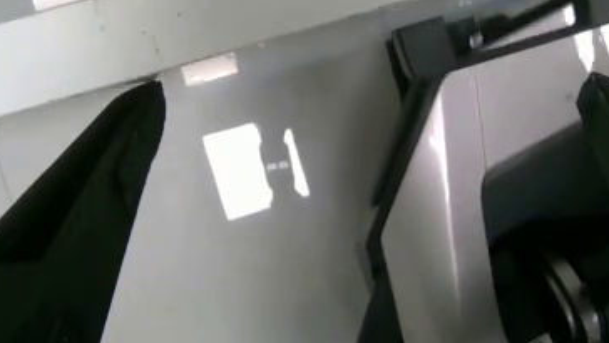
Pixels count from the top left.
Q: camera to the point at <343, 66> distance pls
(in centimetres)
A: 58.4
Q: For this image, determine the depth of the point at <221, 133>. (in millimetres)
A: 589
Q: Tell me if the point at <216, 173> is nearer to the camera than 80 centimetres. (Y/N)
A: Y
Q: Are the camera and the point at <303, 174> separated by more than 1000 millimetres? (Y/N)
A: N
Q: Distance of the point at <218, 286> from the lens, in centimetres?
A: 62.7
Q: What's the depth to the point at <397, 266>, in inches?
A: 19.1
